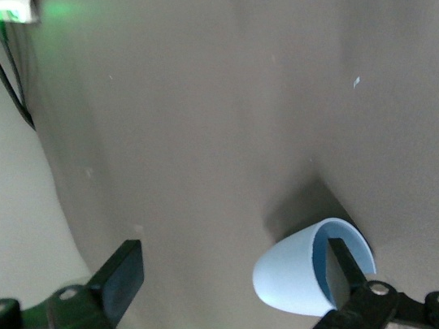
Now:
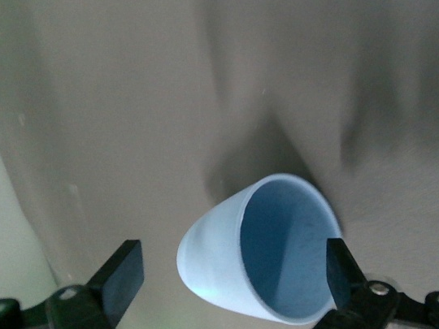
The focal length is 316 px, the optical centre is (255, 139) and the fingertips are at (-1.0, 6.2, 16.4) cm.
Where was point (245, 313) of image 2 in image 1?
[316, 316]
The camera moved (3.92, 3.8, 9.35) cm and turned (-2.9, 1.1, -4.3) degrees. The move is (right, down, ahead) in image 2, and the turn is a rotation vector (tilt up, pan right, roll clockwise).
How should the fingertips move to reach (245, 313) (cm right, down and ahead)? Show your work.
Same point in image 1: (316, 316)
Lens distortion: small
Corrected for the turn = (316, 316) rotated by (2.9, -1.1, 4.3) degrees = (296, 299)
Shift in x = 296 - 245 = 51 px
Pixels from centre = 296 - 255 = 41 px
Depth = (focal length * move right - pixels from centre * move ahead) / shift = (316 * 3.92 - 41 * 9.35) / 51 = (1238.72 - 383.35) / 51 = 855.37 / 51 = 16.8 cm
Right of the camera = (x - centre x) * depth / focal length = (245 - 255) * 16.8 / 316 = -0.5 cm
Down from the camera = (y - centre y) * depth / focal length = (313 - 139) * 16.8 / 316 = 9.3 cm
From the fingertips = (right, down, depth) - fingertips = (-0.5, 9.3, 16.8) - (-1.0, 6.2, 16.4) = (0.5, 3.1, 0.4) cm
Between the fingers? no
